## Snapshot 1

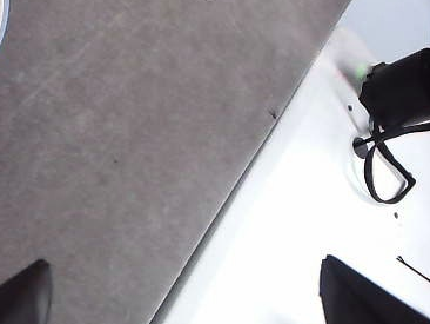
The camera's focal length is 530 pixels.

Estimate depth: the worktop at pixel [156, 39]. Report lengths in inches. 14.9 in
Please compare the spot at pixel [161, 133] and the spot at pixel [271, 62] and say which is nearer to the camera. the spot at pixel [161, 133]
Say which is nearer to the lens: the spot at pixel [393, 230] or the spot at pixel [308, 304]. the spot at pixel [308, 304]
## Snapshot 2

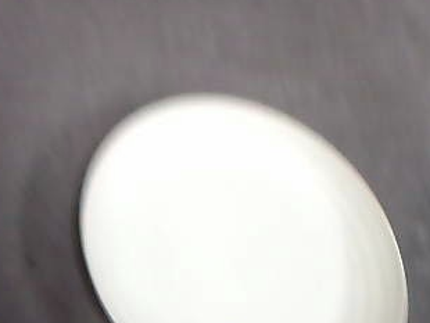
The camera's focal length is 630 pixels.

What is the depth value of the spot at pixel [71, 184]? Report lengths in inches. 14.1 in
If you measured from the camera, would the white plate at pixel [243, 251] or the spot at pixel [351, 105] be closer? the white plate at pixel [243, 251]
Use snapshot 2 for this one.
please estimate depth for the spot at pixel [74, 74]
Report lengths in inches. 15.9 in
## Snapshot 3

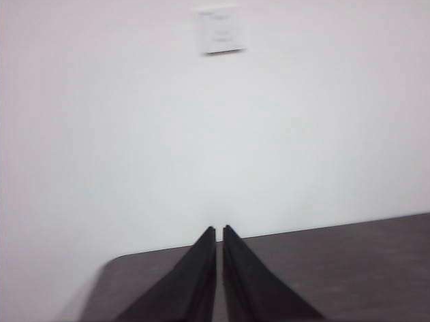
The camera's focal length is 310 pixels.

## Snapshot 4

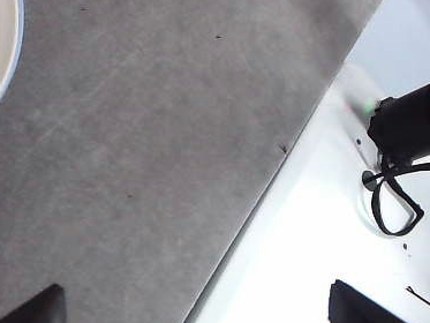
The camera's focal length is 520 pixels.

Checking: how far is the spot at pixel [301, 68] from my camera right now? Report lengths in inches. 18.7 in
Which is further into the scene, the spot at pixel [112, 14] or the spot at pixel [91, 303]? the spot at pixel [112, 14]
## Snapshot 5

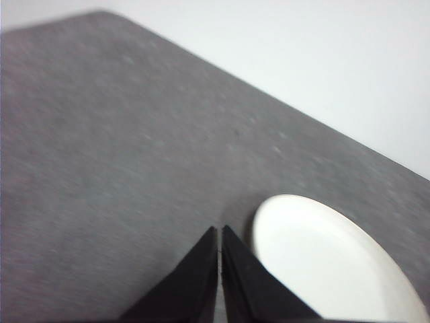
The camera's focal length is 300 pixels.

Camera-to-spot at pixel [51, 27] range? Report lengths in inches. 18.1 in
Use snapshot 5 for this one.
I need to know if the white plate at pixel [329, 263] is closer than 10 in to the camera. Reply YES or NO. NO
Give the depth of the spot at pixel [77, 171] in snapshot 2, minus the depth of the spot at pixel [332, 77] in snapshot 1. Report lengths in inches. -5.3 in
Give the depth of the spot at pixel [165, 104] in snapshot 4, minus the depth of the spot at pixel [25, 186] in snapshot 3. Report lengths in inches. -13.7 in
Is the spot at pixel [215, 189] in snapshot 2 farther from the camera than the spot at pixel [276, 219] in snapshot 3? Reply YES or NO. NO
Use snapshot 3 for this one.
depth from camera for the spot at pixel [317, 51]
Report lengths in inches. 28.4 in
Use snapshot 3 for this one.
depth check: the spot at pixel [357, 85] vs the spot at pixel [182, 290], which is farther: the spot at pixel [357, 85]
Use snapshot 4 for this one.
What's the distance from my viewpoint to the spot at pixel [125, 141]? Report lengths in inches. 13.7 in
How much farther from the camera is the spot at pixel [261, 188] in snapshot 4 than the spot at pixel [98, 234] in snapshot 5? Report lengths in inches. 6.8 in
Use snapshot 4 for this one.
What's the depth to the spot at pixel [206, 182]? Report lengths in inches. 14.9 in
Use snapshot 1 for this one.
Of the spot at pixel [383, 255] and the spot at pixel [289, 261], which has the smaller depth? the spot at pixel [289, 261]
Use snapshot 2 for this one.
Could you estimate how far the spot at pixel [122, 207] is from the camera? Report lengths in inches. 14.0 in
